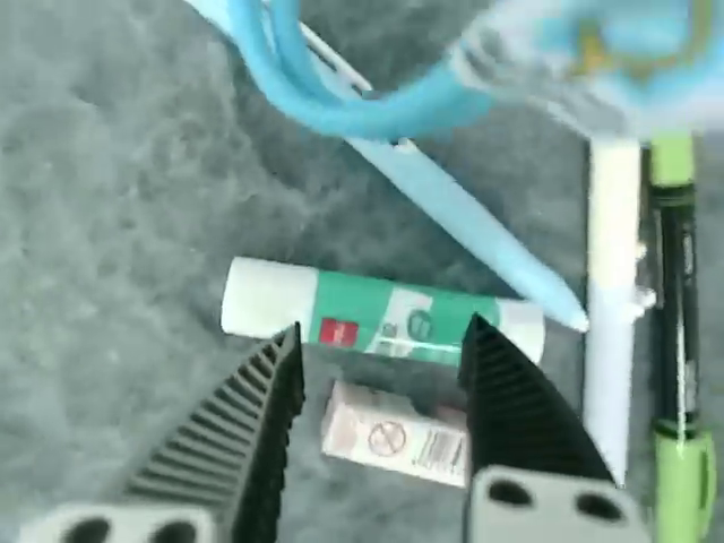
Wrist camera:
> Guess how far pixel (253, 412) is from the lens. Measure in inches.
4 in.
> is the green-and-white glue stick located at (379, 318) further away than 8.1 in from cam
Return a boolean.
False
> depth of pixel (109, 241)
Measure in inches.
5 in.
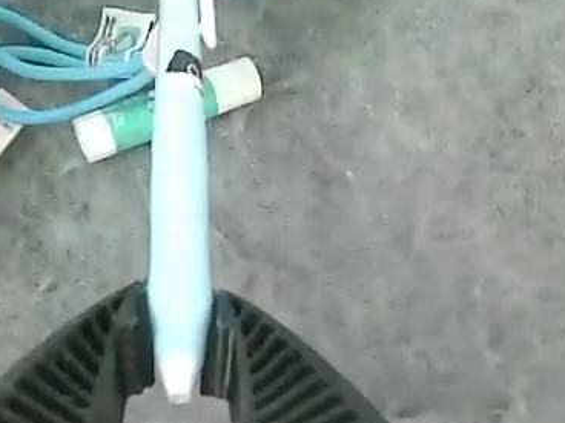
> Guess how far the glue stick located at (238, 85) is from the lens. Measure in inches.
12 in.
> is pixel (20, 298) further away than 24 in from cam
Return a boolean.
False
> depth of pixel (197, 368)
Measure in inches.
5 in.
